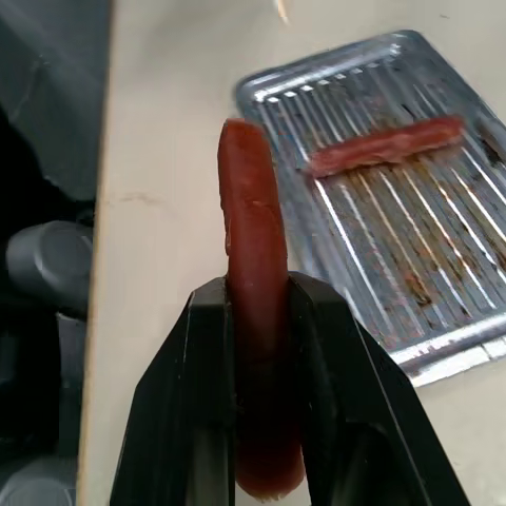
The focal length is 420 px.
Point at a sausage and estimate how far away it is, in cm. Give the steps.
Location: (388, 147)
Endpoints: (308, 166), (463, 128)
Size in the image = sqrt((463 - 308)**2 + (166 - 128)**2) = 160 px
Actual size ~ 9.1 cm
Depth = focal length * actual size / size in the image = 420 * 9.1 / 160 = 23.9 cm
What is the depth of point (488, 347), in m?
0.20
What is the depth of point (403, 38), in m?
0.29
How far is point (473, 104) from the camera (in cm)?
25.6
